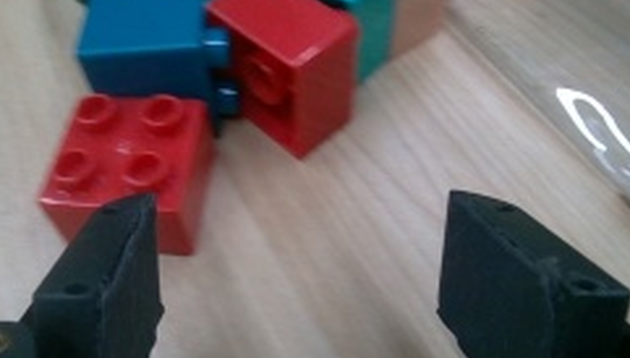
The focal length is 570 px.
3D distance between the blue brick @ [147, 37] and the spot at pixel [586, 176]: 108 mm
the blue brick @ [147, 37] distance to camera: 128 mm
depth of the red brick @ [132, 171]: 119 mm
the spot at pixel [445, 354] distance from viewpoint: 117 mm
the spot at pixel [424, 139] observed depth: 149 mm
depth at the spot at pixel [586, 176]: 142 mm
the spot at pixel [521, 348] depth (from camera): 74 mm
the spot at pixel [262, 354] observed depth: 116 mm
